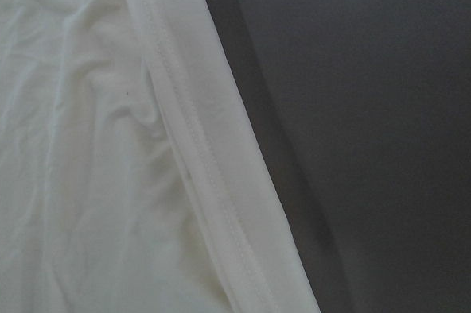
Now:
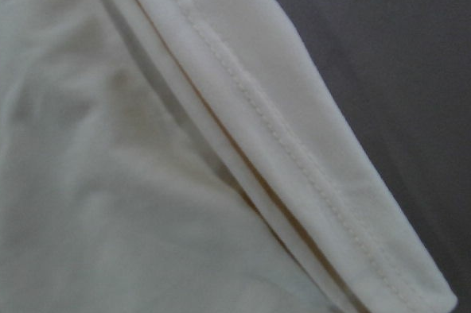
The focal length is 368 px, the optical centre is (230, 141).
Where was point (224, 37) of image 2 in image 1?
[239, 223]
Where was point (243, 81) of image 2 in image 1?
[244, 253]
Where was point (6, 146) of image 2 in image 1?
[126, 248]
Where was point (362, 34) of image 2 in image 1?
[333, 227]
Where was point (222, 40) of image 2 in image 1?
[237, 224]
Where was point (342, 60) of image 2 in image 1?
[317, 241]
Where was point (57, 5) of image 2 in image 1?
[157, 176]
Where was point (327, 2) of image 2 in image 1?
[314, 201]
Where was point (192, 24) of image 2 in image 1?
[222, 211]
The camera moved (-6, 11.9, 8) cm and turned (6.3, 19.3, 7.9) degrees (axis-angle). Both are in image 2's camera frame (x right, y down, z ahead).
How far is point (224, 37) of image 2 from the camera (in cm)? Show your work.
Match in image 1: (239, 223)
Lens distortion: small
With the camera's turn undone = (239, 223) rotated by (-6.3, -19.3, -7.9) degrees = (125, 279)
Shift in y = 279 - 37 = 242 px
Pixels from centre = 279 - 141 = 138 px
Depth = (focal length * move down - pixels from centre * move ahead) / shift = (368 * 11.9 - 138 * 8) / 242 = (4379.2 - 1104) / 242 = 3275.2 / 242 = 13.5 cm
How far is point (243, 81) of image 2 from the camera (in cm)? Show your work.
Match in image 1: (244, 253)
Lens distortion: small
With the camera's turn undone = (244, 253) rotated by (-6.3, -19.3, -7.9) degrees = (135, 310)
Shift in y = 310 - 81 = 229 px
Pixels from centre = 310 - 141 = 169 px
Depth = (focal length * move down - pixels from centre * move ahead) / shift = (368 * 11.9 - 169 * 8) / 229 = (4379.2 - 1352) / 229 = 3027.2 / 229 = 13.2 cm
